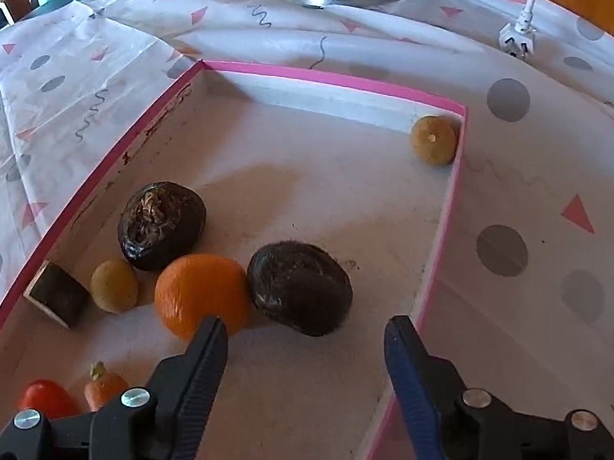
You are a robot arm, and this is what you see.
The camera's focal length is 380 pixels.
Q: If the dark round fruit at 297,286 were pushed straight toward the tomato at 41,395, which way would it move from the camera's view, right or left?
A: Left.
Q: Suppose the robot is aiming for the tomato at 41,395 but is positioned above the dark round fruit at 297,286 by mistake. To fix this, should it move left or right?
A: Left.
